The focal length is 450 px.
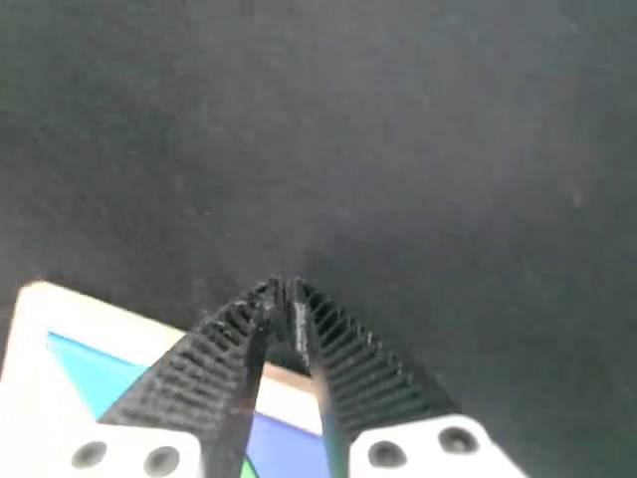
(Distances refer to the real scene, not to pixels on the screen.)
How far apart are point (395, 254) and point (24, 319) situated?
0.387 ft

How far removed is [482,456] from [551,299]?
7.9 cm

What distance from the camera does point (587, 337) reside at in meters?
0.14

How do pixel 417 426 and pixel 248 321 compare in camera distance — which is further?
pixel 248 321

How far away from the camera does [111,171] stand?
138 millimetres

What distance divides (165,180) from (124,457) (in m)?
0.09

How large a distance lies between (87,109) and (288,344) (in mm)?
93

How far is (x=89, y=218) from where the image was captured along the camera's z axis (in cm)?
14.0

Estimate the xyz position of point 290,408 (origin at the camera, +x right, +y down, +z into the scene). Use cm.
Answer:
(-0.7, 5.4, 14.0)

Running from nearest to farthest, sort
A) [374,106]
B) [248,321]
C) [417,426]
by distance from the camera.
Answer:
[417,426] < [248,321] < [374,106]

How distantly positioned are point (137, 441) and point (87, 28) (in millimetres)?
116

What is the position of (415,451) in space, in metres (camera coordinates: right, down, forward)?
(0.017, 0.035, 0.073)

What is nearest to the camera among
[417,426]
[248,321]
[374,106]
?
[417,426]

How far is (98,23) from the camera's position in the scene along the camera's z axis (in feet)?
0.43

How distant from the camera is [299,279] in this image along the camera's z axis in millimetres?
135

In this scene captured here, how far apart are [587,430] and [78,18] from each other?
20.0 centimetres

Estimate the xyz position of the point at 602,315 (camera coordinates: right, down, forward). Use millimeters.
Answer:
(88, 25, 137)

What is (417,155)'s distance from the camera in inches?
5.23

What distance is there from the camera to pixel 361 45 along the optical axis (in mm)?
130

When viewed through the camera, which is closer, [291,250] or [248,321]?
[248,321]

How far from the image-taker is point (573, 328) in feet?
0.45

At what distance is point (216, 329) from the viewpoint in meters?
0.11
